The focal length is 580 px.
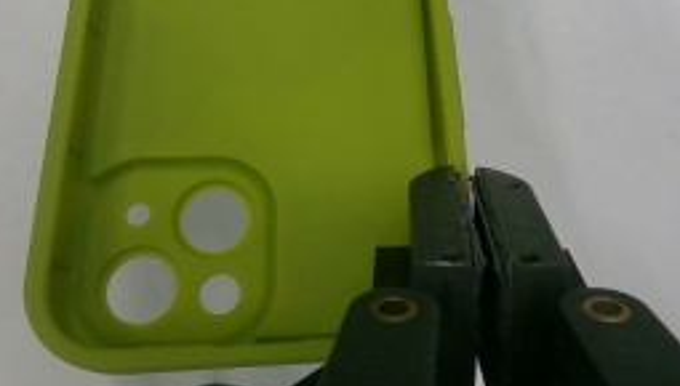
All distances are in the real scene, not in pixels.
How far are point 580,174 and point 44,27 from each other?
0.554 feet

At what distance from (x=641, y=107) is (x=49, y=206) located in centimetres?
17.7

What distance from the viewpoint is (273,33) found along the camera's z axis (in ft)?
0.36

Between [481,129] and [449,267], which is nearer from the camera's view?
[449,267]

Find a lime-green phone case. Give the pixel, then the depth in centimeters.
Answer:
[238, 89], 10.3 centimeters

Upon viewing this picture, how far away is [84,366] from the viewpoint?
83mm

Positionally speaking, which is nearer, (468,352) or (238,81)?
(468,352)

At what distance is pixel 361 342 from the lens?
0.209 feet

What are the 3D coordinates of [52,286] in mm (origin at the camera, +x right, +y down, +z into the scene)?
(-40, 13, 88)

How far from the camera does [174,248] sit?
3.76 inches

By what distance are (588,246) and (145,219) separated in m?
0.14

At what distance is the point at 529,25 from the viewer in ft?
0.62

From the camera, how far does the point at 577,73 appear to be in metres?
0.19

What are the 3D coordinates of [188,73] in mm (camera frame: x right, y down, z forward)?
(-26, -21, 104)

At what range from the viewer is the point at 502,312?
7.2 centimetres

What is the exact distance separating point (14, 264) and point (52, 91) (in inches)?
1.94

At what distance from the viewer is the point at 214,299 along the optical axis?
93 mm
